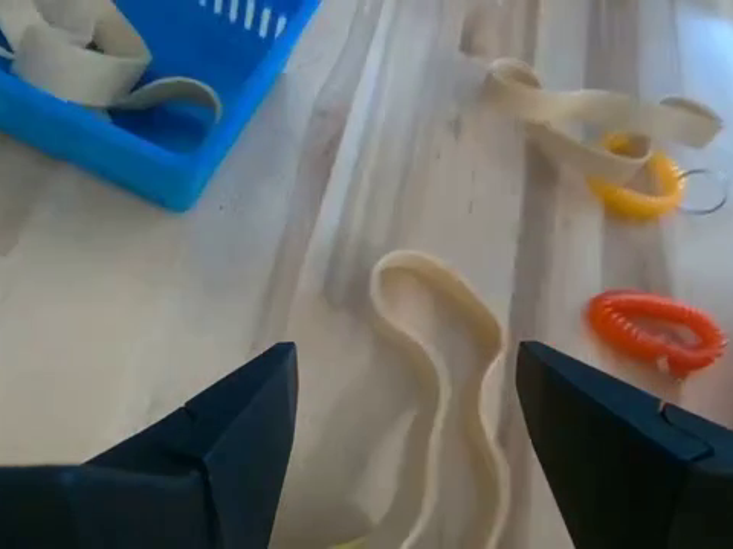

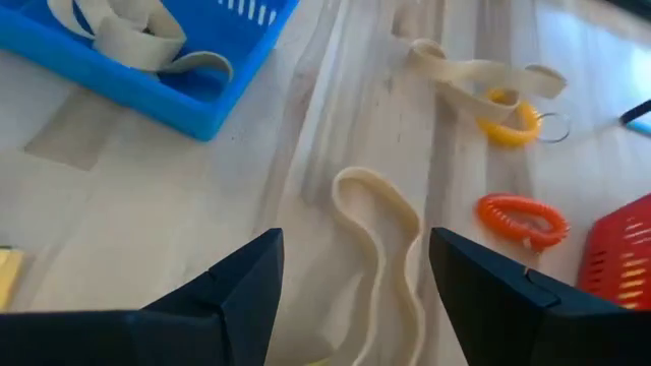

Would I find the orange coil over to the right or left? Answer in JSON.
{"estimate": "right"}

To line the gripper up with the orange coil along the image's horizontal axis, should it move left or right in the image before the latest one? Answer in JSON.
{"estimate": "right"}

